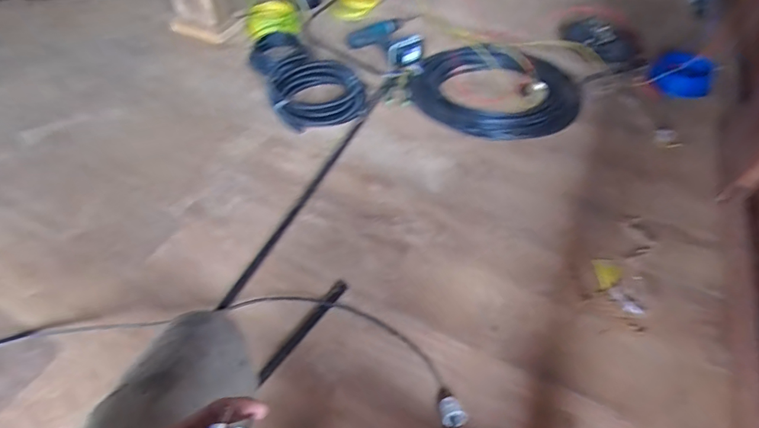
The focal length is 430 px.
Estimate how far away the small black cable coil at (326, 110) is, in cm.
131.2
